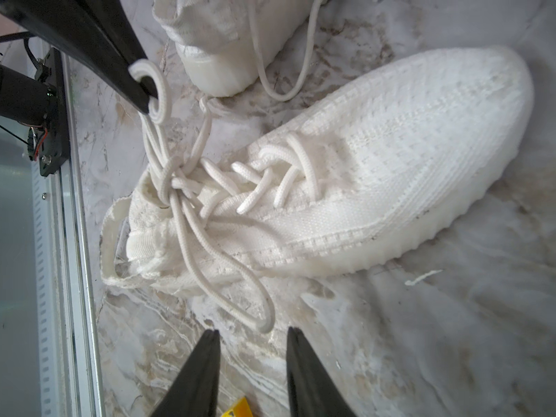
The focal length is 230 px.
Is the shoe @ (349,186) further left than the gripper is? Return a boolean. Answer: false
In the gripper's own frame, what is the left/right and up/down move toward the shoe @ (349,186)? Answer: right 0.045 metres; up 0.047 metres
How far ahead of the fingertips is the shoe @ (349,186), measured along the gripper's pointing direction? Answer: 0.041 metres
